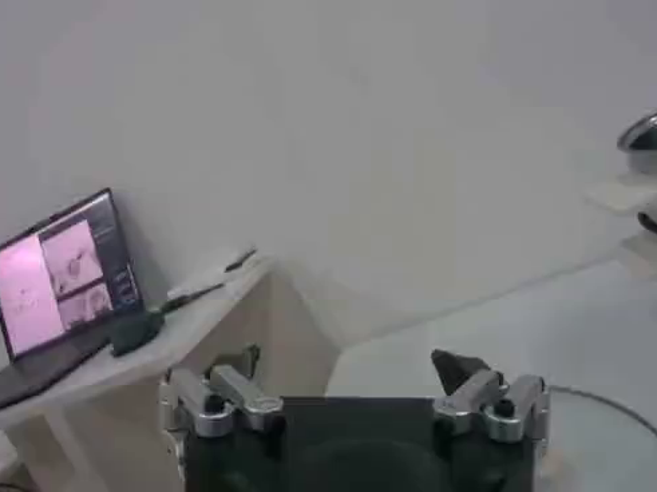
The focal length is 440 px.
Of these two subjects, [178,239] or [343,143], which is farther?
[178,239]

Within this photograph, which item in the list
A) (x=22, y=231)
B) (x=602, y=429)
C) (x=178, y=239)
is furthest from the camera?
(x=22, y=231)

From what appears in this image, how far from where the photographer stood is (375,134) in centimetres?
71.0

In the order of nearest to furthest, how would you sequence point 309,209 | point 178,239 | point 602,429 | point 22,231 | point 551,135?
point 602,429, point 551,135, point 309,209, point 178,239, point 22,231

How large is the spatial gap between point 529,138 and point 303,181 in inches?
14.23

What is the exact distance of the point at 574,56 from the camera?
62.0cm

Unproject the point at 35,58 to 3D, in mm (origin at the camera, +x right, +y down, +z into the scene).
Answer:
(-537, -345, 799)

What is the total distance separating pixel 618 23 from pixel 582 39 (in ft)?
0.148

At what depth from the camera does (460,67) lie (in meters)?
0.656

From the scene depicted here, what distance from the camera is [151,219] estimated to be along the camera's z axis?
83.9 cm

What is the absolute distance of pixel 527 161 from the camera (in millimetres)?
672

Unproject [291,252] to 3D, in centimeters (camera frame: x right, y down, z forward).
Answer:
(-6.8, 1.1, 79.7)

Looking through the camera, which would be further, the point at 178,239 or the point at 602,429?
the point at 178,239

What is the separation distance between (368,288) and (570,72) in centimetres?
45.1

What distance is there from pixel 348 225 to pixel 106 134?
48.1 cm

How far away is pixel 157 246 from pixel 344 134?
424 mm

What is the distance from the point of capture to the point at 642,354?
1.516 feet

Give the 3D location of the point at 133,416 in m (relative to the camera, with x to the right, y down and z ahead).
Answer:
(-0.425, 0.371, 0.951)

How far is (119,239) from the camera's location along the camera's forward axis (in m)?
0.830

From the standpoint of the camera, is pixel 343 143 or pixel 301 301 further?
pixel 301 301

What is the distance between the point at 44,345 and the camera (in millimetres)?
883

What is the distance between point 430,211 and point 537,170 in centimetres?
17.1

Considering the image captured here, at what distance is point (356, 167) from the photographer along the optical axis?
73.2 cm
